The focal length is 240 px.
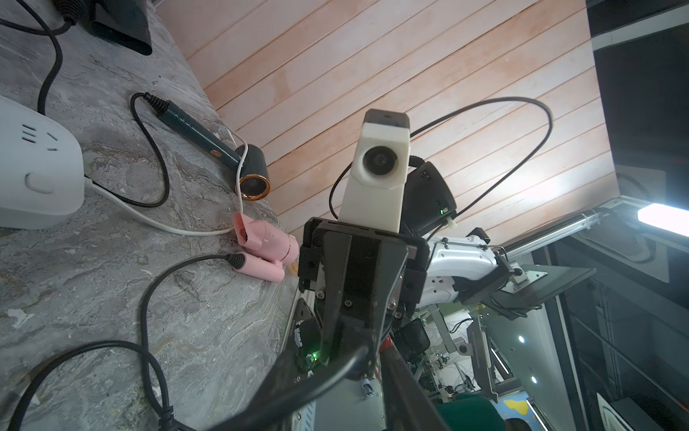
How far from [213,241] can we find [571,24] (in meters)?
0.944

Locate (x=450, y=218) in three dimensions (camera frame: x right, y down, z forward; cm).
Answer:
(11.1, -0.2, 23.8)

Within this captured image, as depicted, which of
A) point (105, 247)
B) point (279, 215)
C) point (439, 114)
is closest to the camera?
point (105, 247)

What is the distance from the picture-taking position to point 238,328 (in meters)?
0.367

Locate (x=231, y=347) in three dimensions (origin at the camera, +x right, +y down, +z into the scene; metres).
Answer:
(-0.151, 0.168, 0.341)

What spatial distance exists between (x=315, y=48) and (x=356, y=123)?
0.654ft

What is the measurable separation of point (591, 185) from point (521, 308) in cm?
42.5

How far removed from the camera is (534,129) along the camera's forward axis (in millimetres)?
673

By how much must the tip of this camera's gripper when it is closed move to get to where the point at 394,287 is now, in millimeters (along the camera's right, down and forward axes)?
(35, -11, 55)

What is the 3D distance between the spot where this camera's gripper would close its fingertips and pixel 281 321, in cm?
42.4

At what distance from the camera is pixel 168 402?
223 millimetres

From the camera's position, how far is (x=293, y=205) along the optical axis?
2.464 ft

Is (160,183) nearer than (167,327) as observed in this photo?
No

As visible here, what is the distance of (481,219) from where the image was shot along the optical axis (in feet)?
2.475

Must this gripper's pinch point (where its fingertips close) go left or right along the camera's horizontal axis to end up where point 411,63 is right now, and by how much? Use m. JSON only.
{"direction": "right", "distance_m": 0.192}

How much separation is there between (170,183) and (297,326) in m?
0.341

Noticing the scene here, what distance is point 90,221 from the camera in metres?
0.244

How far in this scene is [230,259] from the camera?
390mm

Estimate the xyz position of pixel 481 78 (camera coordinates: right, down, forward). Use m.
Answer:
(0.381, -0.353, 0.639)

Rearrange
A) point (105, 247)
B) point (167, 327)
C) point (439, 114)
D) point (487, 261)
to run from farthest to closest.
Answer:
point (439, 114)
point (487, 261)
point (167, 327)
point (105, 247)

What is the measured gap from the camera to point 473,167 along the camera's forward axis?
710 millimetres

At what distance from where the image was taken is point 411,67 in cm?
63.2

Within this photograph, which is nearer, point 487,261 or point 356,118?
point 487,261

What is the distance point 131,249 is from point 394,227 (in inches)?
11.40

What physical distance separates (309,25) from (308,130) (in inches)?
9.17

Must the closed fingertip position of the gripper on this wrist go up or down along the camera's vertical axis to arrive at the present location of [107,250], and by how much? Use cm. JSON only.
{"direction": "up", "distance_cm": 2.2}
